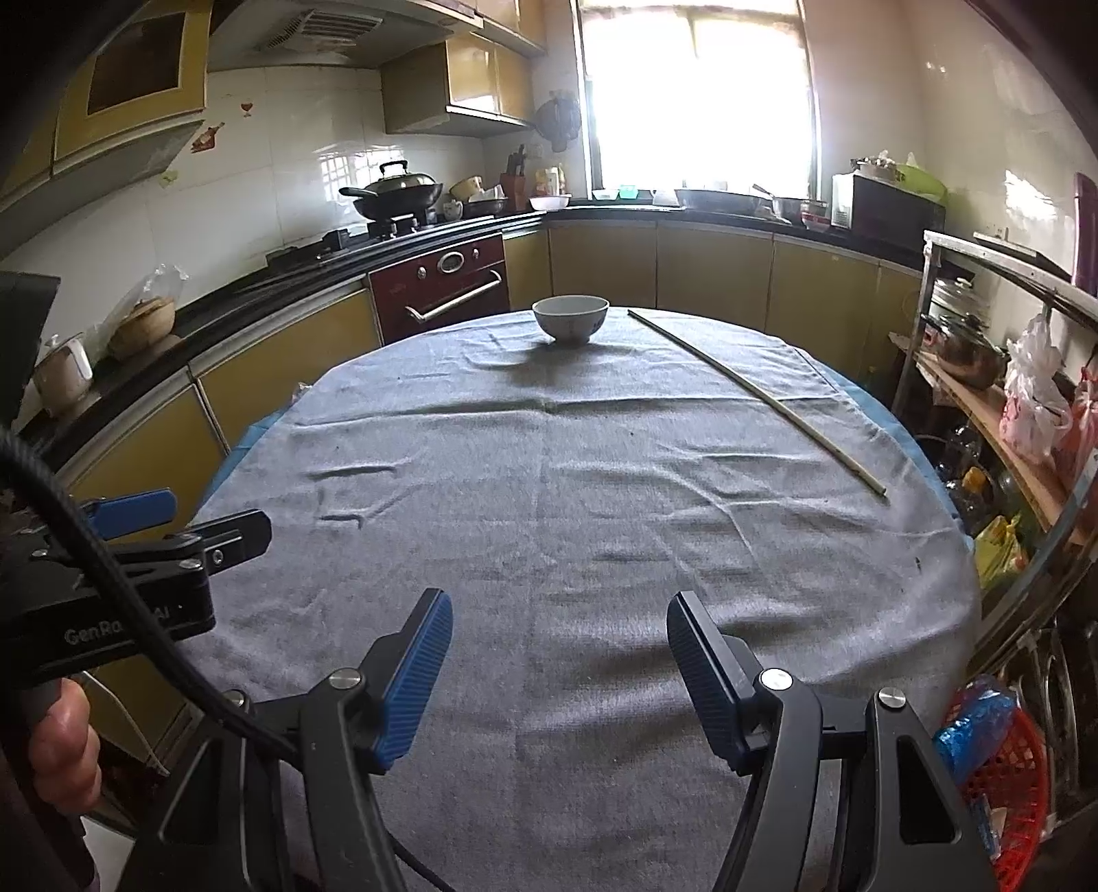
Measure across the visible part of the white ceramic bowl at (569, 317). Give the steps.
True span ~ 9.8 cm
Edges: (536, 319), (604, 319)
Apparent span = 604 - 536 = 68 px
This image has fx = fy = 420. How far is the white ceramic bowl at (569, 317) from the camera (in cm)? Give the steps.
Depth = focal length * true span / apparent span = 420 * 9.8 / 68 = 60.5 cm
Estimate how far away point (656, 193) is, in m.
1.597
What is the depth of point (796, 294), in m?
1.219
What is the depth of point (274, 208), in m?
0.878
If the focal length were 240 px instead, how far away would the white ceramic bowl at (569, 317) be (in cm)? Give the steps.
Depth = focal length * true span / apparent span = 240 * 9.8 / 68 = 34.6 cm
